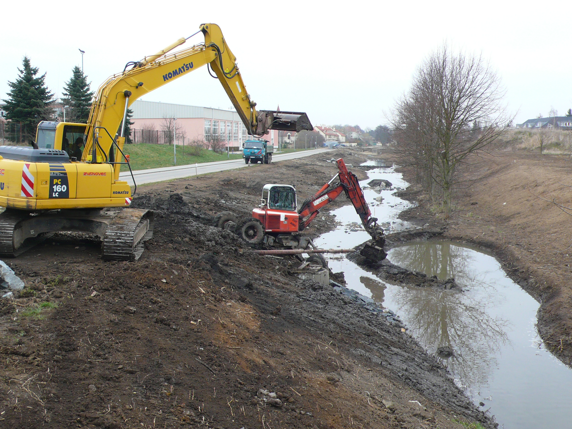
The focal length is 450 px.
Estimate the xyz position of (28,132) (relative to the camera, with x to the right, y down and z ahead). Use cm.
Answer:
(-1934, -612, 3372)

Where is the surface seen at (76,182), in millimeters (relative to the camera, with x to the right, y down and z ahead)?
(-3572, -545, 7662)

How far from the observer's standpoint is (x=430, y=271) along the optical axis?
15250mm

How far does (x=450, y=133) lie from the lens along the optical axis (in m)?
21.6

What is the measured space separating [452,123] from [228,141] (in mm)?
42849

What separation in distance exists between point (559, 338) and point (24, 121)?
36.4 metres

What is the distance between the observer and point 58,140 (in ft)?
29.8

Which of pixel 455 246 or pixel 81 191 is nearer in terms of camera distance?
pixel 81 191

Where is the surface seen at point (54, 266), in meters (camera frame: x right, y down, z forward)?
(-3.80, 0.86, 7.37)

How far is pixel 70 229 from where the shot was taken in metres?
8.15

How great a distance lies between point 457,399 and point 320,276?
16.0ft

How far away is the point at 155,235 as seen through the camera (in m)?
10.1

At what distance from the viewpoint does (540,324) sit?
10.5 metres

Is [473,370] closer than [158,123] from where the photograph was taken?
Yes

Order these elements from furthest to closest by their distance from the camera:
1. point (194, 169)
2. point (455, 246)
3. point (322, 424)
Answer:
point (194, 169) > point (455, 246) > point (322, 424)

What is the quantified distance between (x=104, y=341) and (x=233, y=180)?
73.4 ft

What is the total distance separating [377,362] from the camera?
24.0 ft

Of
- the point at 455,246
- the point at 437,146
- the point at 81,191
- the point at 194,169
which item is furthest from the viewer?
the point at 194,169

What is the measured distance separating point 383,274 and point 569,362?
5.96 meters

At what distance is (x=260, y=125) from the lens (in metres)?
10.8

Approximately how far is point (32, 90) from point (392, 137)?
27.7m

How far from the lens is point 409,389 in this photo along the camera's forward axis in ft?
22.1

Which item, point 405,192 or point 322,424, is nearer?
point 322,424
